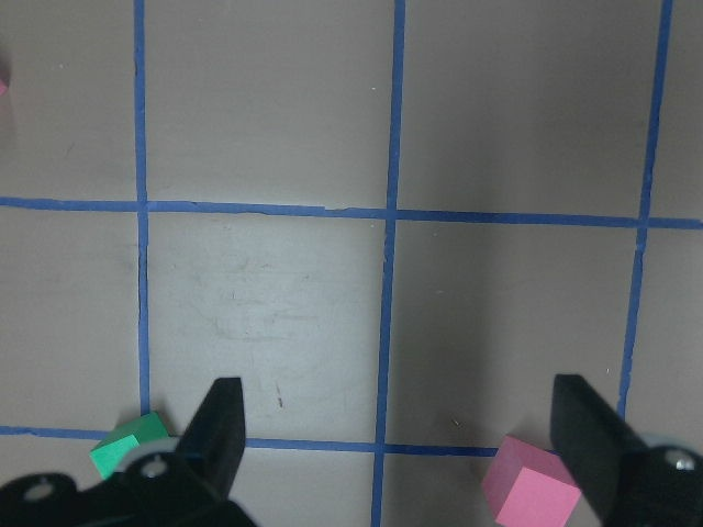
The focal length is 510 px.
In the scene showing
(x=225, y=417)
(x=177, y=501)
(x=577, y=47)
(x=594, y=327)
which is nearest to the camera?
(x=177, y=501)

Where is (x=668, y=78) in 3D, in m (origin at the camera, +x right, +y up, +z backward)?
(0.282, 0.168, -0.468)

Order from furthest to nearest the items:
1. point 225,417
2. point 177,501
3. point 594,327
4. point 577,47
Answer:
point 594,327 > point 577,47 > point 225,417 > point 177,501

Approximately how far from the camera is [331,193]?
488 mm

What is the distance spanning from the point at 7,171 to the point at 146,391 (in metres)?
0.251

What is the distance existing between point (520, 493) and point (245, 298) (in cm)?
31.3

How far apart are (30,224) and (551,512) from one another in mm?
562

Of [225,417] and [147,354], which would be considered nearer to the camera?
[225,417]

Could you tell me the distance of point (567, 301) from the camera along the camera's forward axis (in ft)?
1.636

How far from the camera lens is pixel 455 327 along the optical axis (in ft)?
1.655

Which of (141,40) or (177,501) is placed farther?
(141,40)

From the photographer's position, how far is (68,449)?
0.528m

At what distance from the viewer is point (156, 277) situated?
502 millimetres

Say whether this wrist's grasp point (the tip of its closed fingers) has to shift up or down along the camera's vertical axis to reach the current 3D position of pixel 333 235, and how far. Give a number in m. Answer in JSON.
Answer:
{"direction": "up", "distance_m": 0.064}

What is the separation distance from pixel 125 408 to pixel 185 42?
364 millimetres

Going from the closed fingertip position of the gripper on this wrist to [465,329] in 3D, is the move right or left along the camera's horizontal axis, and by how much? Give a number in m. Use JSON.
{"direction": "right", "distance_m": 0.091}

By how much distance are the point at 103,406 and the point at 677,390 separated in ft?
1.892

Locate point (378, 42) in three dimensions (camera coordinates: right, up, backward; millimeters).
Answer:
(16, 200, -468)

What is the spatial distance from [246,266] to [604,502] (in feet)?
1.391

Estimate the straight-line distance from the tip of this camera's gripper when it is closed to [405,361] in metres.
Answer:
0.357

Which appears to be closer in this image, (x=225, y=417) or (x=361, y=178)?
(x=225, y=417)

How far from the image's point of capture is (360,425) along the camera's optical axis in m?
0.520

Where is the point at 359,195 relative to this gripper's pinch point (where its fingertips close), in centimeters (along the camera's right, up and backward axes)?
(-1.2, 10.1, -32.9)

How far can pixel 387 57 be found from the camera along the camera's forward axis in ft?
1.542

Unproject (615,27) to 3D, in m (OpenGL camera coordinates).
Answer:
(0.231, 0.212, -0.463)

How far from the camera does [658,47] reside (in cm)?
46.5

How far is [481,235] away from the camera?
0.491 meters
